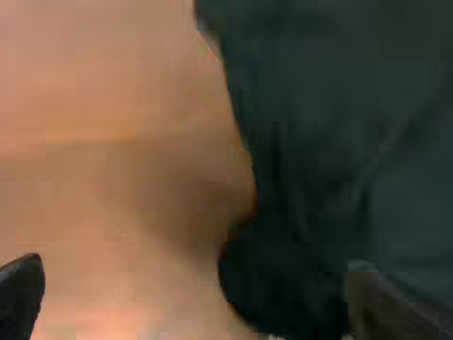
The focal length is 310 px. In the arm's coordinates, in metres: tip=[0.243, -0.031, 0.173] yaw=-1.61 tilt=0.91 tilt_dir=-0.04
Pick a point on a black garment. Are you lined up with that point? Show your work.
Black garment: pixel (363, 76)
Where the gripper would land if lowered straight down: (196, 312)
Error right in the image ≈ 0.170 m
Error up in the image ≈ 0.215 m
Image right, in the arm's axes = (cos(yaw), sin(yaw)) = (cos(-1.61), sin(-1.61)) = (-0.039, -0.999)
Image up, in the arm's axes = (-sin(yaw), cos(yaw)) = (0.999, -0.039)
Move = error right × image right + error up × image up = 0.170 × (-0.039, -0.999) + 0.215 × (0.999, -0.039) = (0.208, -0.178) m
New position = tip + move = (0.243, -0.031) + (0.208, -0.178) = (0.451, -0.209) m
Length of the move = √(0.208² + (-0.178)²) = 0.274 m
Lined up (within 0.02 m)? 0.274 ≥ 0.02, so no
